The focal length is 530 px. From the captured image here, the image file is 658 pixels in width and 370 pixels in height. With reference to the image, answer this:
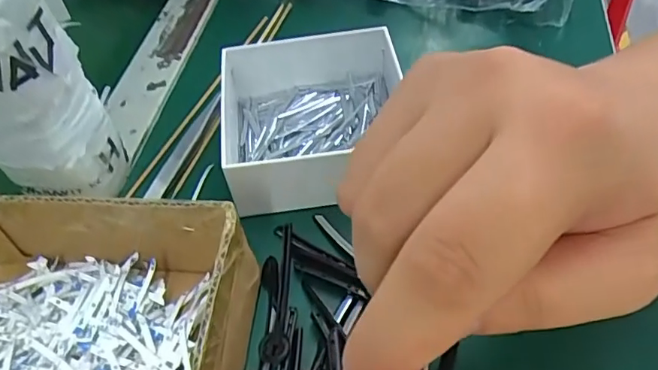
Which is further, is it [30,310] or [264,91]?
[264,91]

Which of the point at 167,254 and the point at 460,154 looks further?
the point at 167,254

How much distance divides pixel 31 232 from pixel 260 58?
0.161m

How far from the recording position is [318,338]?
249mm

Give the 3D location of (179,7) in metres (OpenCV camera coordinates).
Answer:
(-0.121, -0.142, 0.429)

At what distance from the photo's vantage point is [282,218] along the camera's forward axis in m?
0.300

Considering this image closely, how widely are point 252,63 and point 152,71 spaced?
95 millimetres

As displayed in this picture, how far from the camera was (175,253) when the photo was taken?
0.266 m

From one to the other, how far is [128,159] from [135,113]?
46 millimetres

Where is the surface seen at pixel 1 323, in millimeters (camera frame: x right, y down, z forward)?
(-156, 66, 254)

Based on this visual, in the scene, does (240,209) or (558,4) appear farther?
(558,4)

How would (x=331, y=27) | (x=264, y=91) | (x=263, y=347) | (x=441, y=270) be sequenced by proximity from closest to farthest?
1. (x=441, y=270)
2. (x=263, y=347)
3. (x=264, y=91)
4. (x=331, y=27)

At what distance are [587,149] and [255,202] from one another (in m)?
0.210

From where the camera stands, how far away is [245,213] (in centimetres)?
30.1

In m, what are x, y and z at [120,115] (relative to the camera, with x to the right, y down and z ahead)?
(-0.141, -0.047, 0.360)

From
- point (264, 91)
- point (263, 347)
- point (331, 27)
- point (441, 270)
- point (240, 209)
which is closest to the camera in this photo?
point (441, 270)

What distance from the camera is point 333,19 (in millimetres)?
437

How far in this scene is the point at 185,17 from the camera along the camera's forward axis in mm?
420

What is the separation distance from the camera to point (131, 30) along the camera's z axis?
0.503 m

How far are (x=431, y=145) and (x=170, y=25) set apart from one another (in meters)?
0.349

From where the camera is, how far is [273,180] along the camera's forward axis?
0.281 metres

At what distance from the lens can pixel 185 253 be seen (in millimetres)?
265

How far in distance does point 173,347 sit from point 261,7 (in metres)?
0.310
